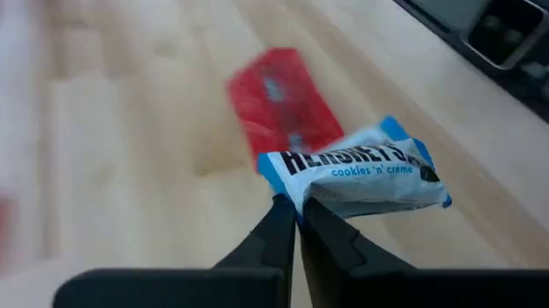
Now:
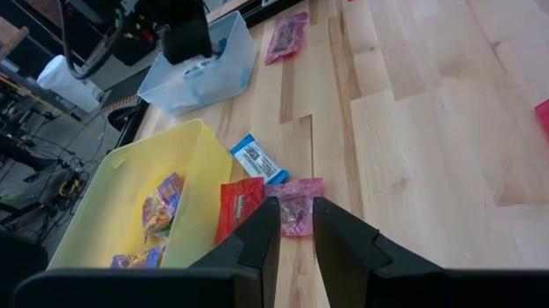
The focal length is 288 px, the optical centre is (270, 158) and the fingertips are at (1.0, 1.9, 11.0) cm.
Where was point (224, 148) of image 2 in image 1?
out of view
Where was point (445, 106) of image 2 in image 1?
[155, 85]
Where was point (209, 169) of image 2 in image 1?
out of view
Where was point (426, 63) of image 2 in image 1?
[142, 42]
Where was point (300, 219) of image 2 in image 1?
out of view
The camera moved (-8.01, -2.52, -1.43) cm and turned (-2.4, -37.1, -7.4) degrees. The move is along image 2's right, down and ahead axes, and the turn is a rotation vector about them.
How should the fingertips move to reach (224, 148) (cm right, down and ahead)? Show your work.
Same point in image 1: out of view, so can't triangulate
Estimated depth ≈ 33.9 cm
Right of the camera = (x - centre x) · depth / focal length = (224 - 270) · 33.9 / 288 = -5.4 cm
Down from the camera = (y - centre y) · depth / focal length = (148 - 158) · 33.9 / 288 = -1.2 cm
From the fingertips = (right, down, depth) - fingertips = (-5.4, -1.2, 33.9) - (1.0, 1.9, 11.0) = (-6.4, -3.1, 22.9) cm
If I closed now, would that point be between the fingertips? no
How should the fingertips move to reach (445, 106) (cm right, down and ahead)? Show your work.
Same point in image 1: (155, 85)
Lens distortion: small
Without the rotation = (155, 85) rotated by (2.4, 37.1, 7.4) degrees = (359, 72)
Shift in x = 359 - 445 = -86 px
Pixels from centre = 359 - 270 = 89 px
Depth = (focal length · move right - pixels from centre · move ahead) / shift = (288 · (-8.01) - 89 · (-1.43)) / (-86) = (-2306.88 - (-127.27)) / (-86) = -2179.61 / (-86) = 25.3 cm
Right of the camera ≈ 15.5 cm
Down from the camera ≈ -4.7 cm
From the fingertips = (right, down, depth) - fingertips = (15.5, -4.7, 25.3) - (1.0, 1.9, 11.0) = (14.5, -6.6, 14.3) cm
If I closed now, would that point be between the fingertips? no
